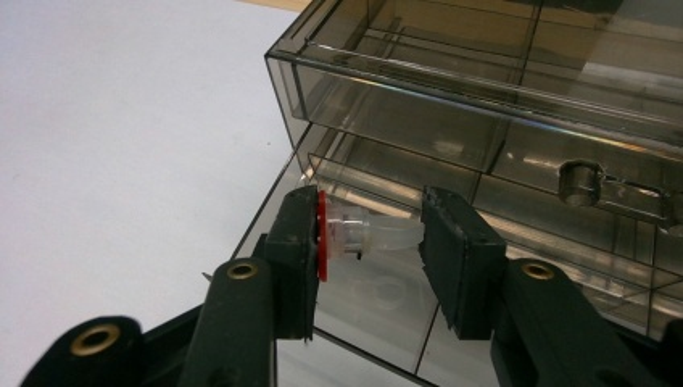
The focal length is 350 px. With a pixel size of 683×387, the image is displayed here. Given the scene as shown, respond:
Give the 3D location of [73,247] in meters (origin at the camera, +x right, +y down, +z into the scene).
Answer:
(-0.157, 0.032, 0.203)

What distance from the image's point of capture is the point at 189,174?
22.4cm

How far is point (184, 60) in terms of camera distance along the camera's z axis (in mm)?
289

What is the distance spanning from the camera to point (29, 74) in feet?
0.971

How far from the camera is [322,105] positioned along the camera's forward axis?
12.8 cm

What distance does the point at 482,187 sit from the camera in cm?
19.9

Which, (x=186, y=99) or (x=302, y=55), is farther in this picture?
(x=186, y=99)

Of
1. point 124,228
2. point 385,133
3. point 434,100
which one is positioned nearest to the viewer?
point 434,100

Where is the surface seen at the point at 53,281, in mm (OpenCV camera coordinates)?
(-159, 49, 193)

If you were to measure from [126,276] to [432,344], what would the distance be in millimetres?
164

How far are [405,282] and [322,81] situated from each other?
108 mm

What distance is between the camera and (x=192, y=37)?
305 mm

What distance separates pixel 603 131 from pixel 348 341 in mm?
130

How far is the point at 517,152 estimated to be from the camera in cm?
10.6

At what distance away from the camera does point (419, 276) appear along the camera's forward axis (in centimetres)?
17.7

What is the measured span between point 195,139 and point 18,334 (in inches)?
5.57

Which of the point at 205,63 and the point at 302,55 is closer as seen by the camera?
the point at 302,55

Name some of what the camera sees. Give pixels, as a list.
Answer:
- red cap (322, 237)
